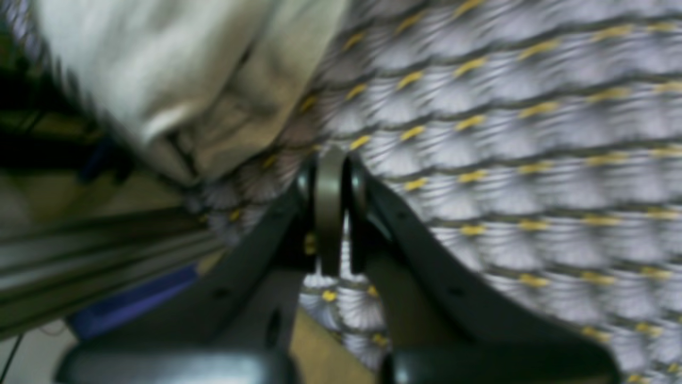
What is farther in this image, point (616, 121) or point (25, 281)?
point (25, 281)

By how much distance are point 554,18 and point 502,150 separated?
6.4cm

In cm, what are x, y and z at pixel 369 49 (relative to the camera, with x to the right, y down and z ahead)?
(1.5, -7.8, 15.9)

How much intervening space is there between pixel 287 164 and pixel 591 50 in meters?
0.162

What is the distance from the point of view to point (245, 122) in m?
0.166

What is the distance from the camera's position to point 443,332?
5.4 cm

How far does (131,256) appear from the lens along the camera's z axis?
11.03 inches

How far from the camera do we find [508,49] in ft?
0.468

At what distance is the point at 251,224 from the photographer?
18.3 centimetres

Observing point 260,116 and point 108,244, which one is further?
point 108,244

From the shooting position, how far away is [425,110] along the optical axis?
155 millimetres

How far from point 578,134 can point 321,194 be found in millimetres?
133

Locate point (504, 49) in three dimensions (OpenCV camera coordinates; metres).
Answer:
(0.080, -0.070, 0.143)

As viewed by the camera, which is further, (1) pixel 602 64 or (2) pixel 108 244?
(2) pixel 108 244

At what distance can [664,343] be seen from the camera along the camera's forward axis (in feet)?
0.461

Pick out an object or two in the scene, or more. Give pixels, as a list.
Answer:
- grey shirt (160, 70)

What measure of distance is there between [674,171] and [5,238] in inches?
16.57

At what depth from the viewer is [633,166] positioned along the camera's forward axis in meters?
0.136
